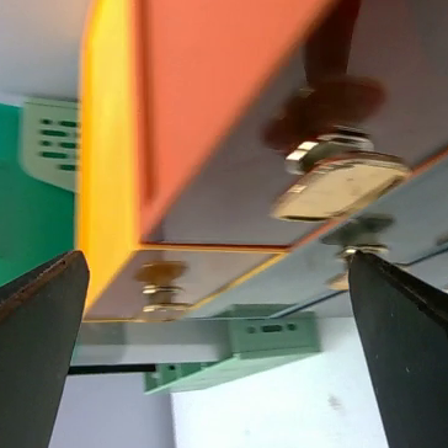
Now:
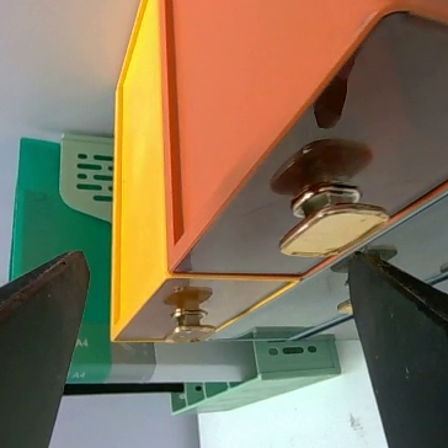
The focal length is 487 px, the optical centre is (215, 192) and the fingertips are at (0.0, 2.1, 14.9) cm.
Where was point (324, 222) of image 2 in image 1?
[326, 178]
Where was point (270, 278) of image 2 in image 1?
[254, 250]
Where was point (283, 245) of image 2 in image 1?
[275, 208]
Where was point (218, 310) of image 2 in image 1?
[194, 287]
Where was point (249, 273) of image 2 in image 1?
[230, 244]
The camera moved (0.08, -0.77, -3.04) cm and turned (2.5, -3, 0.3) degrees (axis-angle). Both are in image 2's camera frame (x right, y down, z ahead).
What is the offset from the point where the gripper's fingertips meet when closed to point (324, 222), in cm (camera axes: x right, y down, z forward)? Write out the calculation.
Same point in image 1: (326, 178)
Lens distortion: small
With the camera's turn undone = (326, 178) rotated by (-2.5, 3, -0.3) degrees = (353, 199)
Shift in x = 353 - 324 = 29 px
Pixels from centre = 353 - 215 = 138 px
Depth = (focal length * move right - pixels from centre * move ahead) / shift = (487 * 0.08 - 138 * (-3.04)) / 29 = (38.96 - (-419.52)) / 29 = 458.48 / 29 = 15.8 cm
Right of the camera = (x - centre x) * depth / focal length = (324 - 215) * 15.8 / 487 = 3.5 cm
Down from the camera = (y - centre y) * depth / focal length = (222 - 192) * 15.8 / 487 = 1.0 cm
From the fingertips = (right, down, depth) - fingertips = (3.5, 1.0, 15.8) - (0.0, 2.1, 14.9) = (3.5, -1.1, 0.9) cm
Is that point where the fingertips would close? maybe
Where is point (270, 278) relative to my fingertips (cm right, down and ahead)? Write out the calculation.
Same point in image 1: (254, 250)
Lens distortion: small
With the camera's turn undone = (254, 250) rotated by (-2.5, 3, -0.3) degrees = (280, 272)
Shift in x = 280 - 270 = 10 px
Pixels from centre = 280 - 215 = 65 px
Depth = (focal length * move right - pixels from centre * move ahead) / shift = (487 * 0.08 - 65 * (-3.04)) / 10 = (38.96 - (-197.6)) / 10 = 236.56 / 10 = 23.7 cm
Right of the camera = (x - centre x) * depth / focal length = (270 - 215) * 23.7 / 487 = 2.7 cm
Down from the camera = (y - centre y) * depth / focal length = (278 - 192) * 23.7 / 487 = 4.2 cm
From the fingertips = (right, down, depth) - fingertips = (2.7, 4.2, 23.7) - (0.0, 2.1, 14.9) = (2.7, 2.1, 8.8) cm
Is that point where the fingertips would close? no
